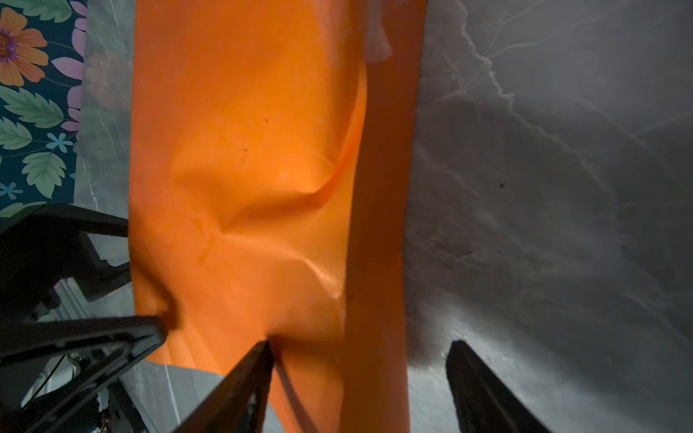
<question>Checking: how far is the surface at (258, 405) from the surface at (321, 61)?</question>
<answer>9.9 cm</answer>
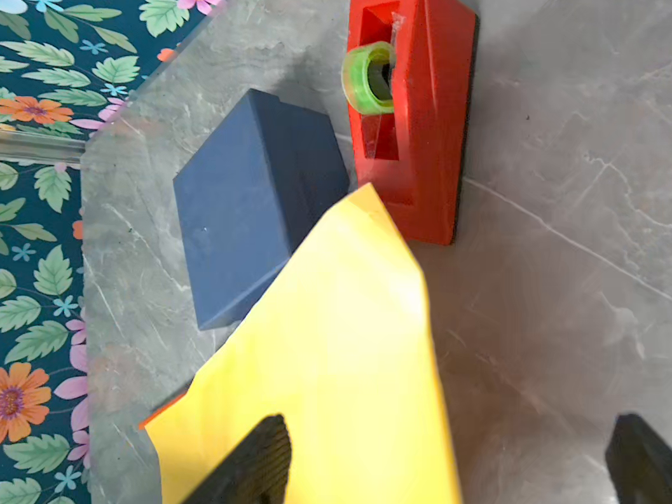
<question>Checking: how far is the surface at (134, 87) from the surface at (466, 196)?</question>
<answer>63.4 cm</answer>
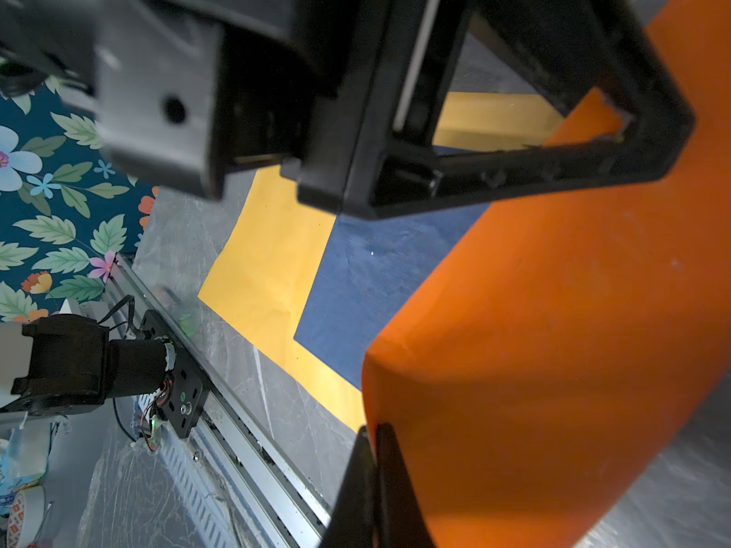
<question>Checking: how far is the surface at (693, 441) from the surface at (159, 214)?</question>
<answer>67.1 cm</answer>
